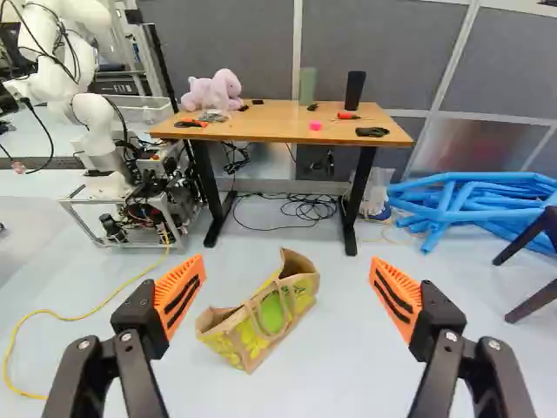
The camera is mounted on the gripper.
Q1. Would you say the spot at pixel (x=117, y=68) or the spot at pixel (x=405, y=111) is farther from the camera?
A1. the spot at pixel (x=117, y=68)

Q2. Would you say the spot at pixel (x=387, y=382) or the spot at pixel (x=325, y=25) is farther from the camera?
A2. the spot at pixel (x=325, y=25)

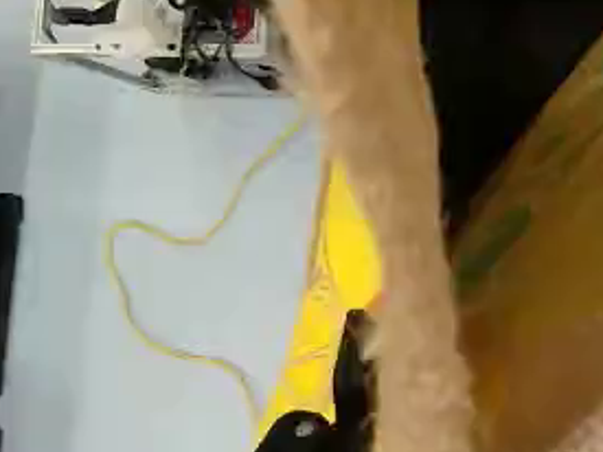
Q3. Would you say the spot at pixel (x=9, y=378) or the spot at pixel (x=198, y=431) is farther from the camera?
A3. the spot at pixel (x=9, y=378)

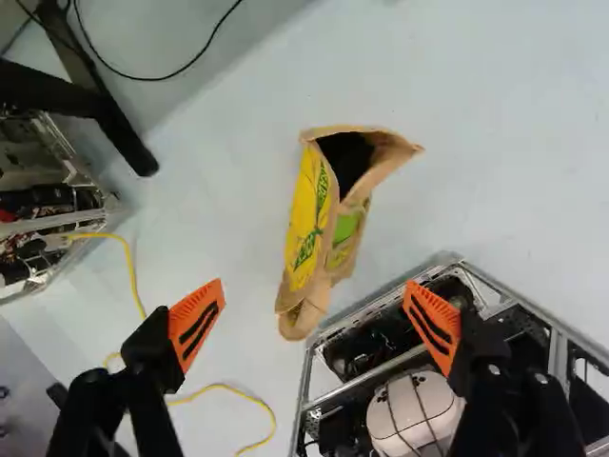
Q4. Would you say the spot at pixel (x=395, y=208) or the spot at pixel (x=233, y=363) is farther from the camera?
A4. the spot at pixel (x=233, y=363)

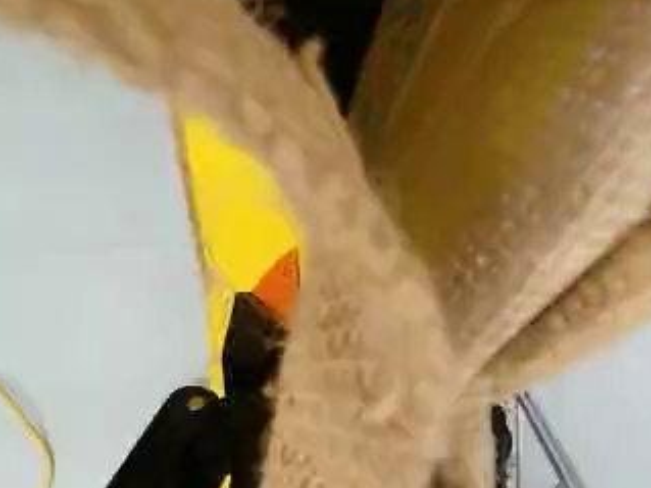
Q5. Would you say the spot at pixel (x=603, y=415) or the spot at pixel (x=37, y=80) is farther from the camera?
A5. the spot at pixel (x=603, y=415)

